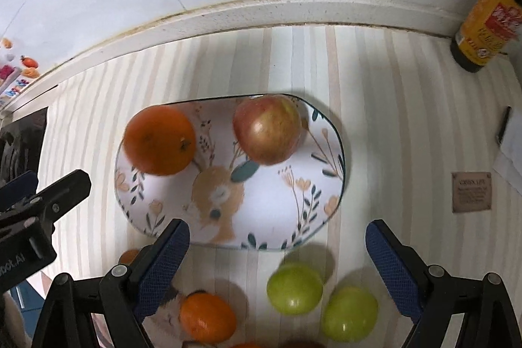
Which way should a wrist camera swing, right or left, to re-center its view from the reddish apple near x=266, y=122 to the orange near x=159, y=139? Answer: left
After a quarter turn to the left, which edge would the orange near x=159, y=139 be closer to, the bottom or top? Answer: bottom
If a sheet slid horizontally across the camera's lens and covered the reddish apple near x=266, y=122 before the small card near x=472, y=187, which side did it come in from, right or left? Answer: left
